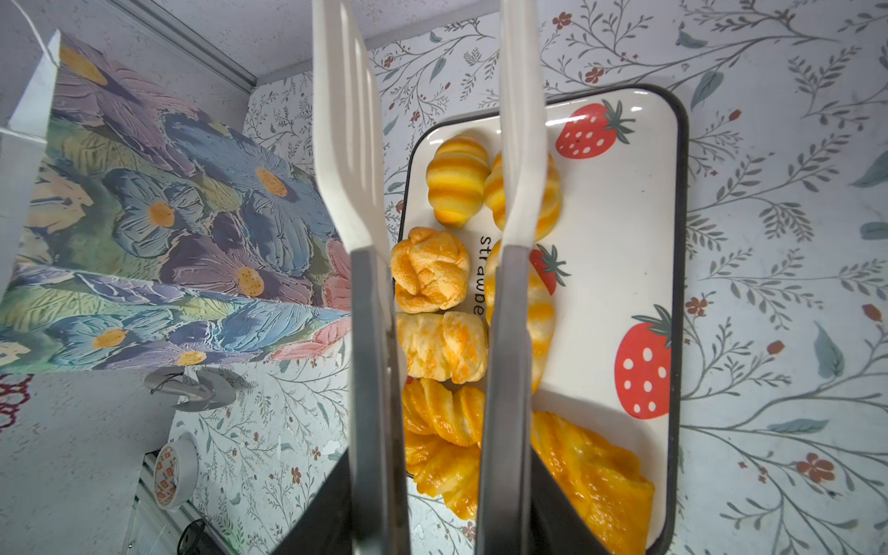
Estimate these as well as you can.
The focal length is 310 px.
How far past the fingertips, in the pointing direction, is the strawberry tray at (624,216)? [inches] Still 7.6 in.
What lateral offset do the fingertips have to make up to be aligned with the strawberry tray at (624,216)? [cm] 15.9 cm to the right, more or less.
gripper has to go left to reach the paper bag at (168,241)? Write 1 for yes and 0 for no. 1
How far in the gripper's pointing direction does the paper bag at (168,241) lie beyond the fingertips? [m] Approx. 0.145 m.
